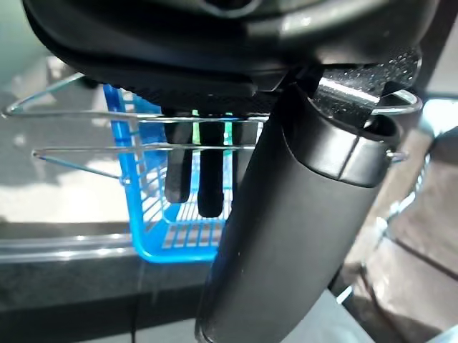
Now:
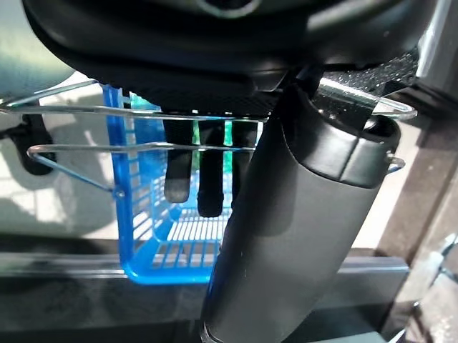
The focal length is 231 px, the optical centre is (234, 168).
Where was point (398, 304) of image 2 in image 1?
[347, 264]
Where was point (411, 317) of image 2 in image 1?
[358, 275]
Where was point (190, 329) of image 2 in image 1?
[153, 298]
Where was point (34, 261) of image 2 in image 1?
out of view
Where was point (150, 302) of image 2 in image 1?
[110, 277]
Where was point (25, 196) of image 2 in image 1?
out of view
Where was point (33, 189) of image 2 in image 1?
out of view
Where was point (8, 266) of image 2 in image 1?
out of view
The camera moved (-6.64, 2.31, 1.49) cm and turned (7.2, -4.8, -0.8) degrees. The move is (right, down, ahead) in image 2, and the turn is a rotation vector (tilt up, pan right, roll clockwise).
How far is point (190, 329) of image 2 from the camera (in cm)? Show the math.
In image 1: (153, 298)
Lens distortion: small
Corrected for the turn = (153, 298) rotated by (-7.2, 4.8, 0.8) degrees = (166, 334)
Parallax in x = 166 - 190 = -24 px
Pixels from centre = 166 - 234 = -68 px
Depth = (focal length * move right - pixels from centre * move ahead) / parallax = (231 * (-6.64) - (-68) * 1.49) / (-24) = (-1533.84 - (-101.32)) / (-24) = -1432.52 / (-24) = 59.7 cm
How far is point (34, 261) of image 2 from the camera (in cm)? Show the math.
In image 1: out of view, so can't triangulate
Estimated depth ~ 47.2 cm
